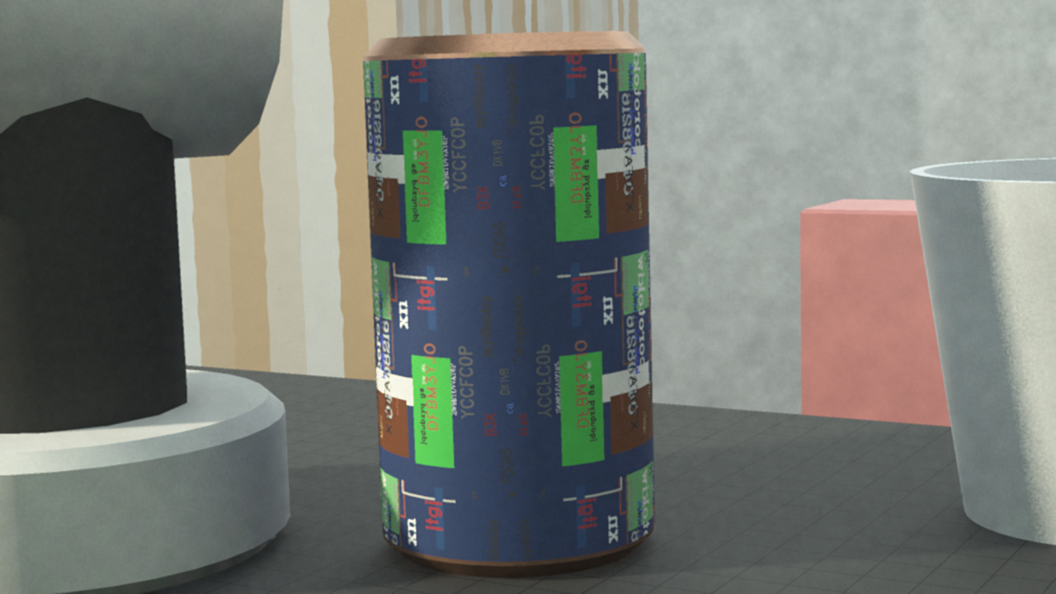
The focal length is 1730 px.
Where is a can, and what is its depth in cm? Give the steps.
Pixel: (511, 299)
Endpoints: (503, 33), (520, 576)
Size in pixels = √((520 - 503)² + (576 - 33)²) = 543 px
True size ≈ 12.1 cm
Distance = focal length · true size / size in pixels = 1730 · 12.1 / 543 = 38.6 cm
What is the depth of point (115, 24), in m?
0.384
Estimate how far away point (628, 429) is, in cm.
39.6
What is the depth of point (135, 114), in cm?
40.1
